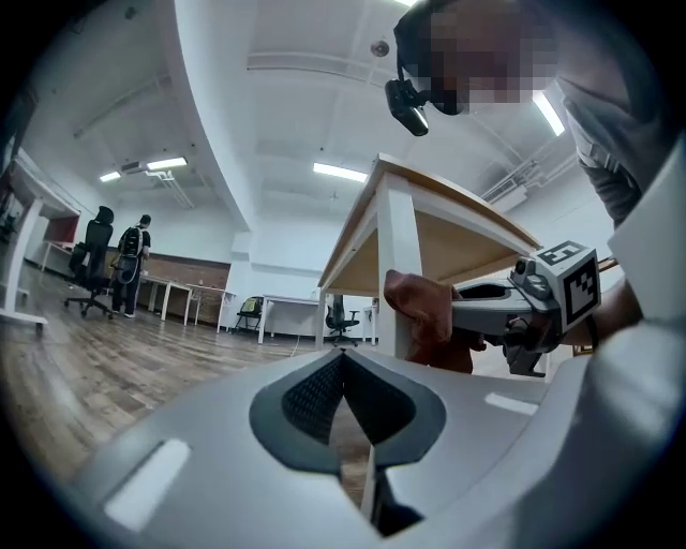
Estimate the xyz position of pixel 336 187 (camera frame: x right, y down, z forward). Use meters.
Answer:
(-0.122, -1.825, 3.264)

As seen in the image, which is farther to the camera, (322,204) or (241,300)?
(322,204)

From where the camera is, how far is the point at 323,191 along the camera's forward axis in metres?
3.385

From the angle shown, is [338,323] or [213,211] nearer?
[338,323]

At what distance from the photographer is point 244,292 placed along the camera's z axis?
114.80 inches

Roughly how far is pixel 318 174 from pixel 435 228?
126.01 inches

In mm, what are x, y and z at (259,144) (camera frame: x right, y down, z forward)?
(-1540, -2408, 2404)

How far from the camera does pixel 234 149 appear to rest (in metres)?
1.720

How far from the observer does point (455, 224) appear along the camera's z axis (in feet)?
1.283

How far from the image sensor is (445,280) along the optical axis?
2.954 feet

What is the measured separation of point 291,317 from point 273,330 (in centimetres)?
42.5

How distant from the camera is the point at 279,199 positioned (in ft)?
11.482

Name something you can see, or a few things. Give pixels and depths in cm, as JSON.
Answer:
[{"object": "leg", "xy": [399, 263], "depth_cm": 21.7}]

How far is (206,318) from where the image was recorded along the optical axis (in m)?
2.693

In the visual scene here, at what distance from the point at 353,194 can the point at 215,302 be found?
148.05 inches

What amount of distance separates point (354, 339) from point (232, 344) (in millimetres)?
2287

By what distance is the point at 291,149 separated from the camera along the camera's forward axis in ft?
8.379

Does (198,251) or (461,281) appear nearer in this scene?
(461,281)
